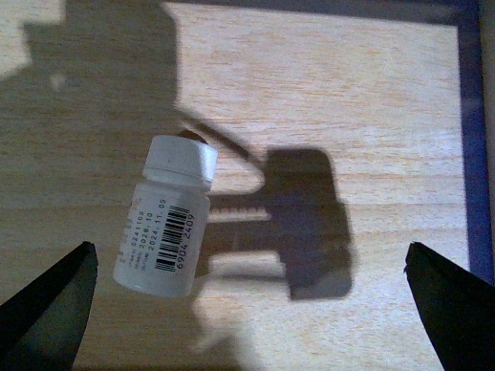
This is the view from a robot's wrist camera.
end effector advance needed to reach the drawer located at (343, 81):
8.7 centimeters.
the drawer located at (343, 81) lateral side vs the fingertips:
Right.
